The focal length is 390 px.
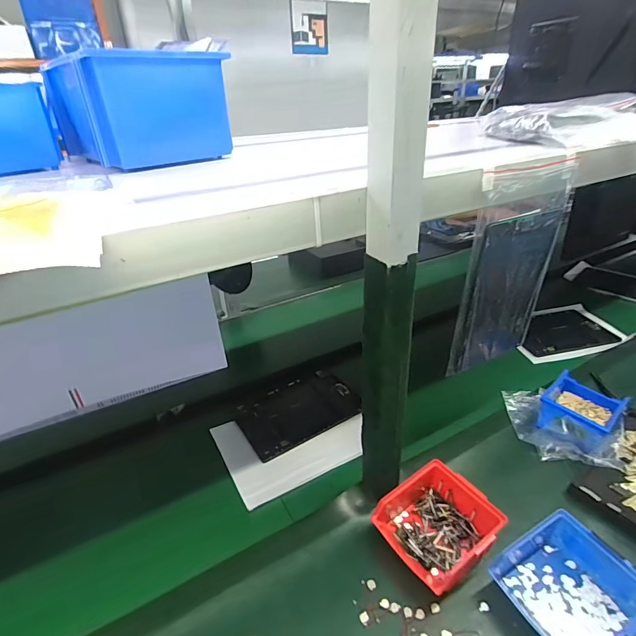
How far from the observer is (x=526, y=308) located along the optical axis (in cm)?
62.8

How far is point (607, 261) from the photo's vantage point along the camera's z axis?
2055mm

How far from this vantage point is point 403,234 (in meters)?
0.402

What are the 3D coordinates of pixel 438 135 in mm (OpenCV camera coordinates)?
(356, -541, 1162)

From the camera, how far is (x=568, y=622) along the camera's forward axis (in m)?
0.446

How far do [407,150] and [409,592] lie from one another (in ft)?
1.681

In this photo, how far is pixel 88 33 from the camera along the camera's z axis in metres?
2.016

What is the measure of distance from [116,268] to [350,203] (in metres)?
0.225

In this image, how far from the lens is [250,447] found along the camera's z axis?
2.336ft

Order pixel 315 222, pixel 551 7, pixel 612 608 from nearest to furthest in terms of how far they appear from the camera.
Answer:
1. pixel 315 222
2. pixel 612 608
3. pixel 551 7

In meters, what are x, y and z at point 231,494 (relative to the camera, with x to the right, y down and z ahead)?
(-0.138, 0.283, 0.630)

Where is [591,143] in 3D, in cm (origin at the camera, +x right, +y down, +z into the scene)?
(36.5, -23.3, 52.5)

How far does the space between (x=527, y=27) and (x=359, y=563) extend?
138.3 centimetres

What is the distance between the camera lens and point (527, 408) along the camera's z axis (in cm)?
72.4

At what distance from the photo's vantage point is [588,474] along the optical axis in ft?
1.919

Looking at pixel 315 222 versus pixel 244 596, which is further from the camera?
pixel 244 596

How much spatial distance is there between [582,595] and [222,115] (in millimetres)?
812

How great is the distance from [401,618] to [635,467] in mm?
410

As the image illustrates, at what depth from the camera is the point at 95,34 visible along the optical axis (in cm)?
203.2

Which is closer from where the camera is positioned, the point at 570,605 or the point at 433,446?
the point at 570,605

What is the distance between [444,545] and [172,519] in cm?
41.6

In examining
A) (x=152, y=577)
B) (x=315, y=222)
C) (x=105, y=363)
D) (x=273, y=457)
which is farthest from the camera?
(x=105, y=363)

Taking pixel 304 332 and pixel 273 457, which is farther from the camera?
pixel 304 332
